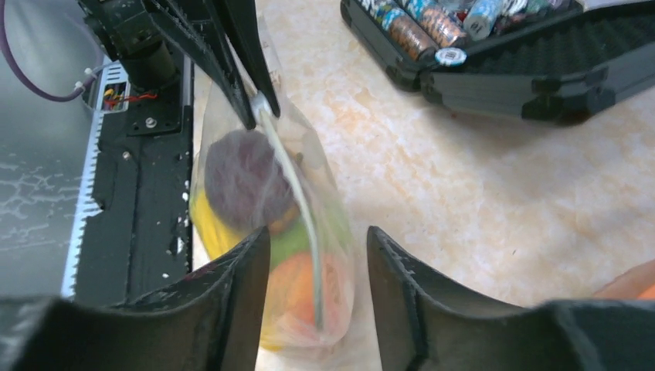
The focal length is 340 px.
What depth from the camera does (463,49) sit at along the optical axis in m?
0.46

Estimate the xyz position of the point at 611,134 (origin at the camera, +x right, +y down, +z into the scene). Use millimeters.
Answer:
(400, -76, 465)

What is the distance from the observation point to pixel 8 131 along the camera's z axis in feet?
1.43

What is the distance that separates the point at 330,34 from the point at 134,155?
13.87 inches

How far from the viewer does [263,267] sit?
0.419ft

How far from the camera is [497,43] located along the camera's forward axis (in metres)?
0.46

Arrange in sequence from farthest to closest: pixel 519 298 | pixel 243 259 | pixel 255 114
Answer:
pixel 519 298 → pixel 255 114 → pixel 243 259

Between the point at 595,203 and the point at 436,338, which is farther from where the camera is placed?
the point at 595,203

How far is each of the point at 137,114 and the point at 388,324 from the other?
466 millimetres

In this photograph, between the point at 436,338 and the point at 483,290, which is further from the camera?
the point at 483,290

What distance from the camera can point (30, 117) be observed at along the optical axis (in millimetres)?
449

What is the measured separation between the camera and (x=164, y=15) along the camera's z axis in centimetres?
15.9

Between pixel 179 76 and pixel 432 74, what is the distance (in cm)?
35.2

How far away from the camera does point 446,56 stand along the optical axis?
444mm

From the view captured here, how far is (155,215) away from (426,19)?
0.45 m

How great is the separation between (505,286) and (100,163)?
0.50 m

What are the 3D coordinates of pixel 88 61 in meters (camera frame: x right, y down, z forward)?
(-0.366, -0.193, 0.504)

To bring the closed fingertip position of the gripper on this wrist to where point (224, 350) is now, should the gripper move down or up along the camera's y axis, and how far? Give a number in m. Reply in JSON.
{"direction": "down", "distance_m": 0.018}

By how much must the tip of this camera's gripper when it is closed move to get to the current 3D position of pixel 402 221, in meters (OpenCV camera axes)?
(0.092, 0.019, 0.247)

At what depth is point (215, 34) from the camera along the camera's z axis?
136 mm

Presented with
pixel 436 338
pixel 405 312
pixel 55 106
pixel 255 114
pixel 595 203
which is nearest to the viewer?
pixel 436 338

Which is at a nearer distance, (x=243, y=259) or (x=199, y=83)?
(x=243, y=259)

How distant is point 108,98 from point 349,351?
45.3 cm

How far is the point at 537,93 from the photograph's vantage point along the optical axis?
28.4cm

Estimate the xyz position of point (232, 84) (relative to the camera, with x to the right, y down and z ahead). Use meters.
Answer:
(-0.043, -0.047, 0.150)

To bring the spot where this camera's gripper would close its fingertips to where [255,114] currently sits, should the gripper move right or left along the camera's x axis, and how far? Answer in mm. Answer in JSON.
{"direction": "left", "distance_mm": 32}

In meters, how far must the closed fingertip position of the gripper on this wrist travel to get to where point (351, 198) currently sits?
0.26
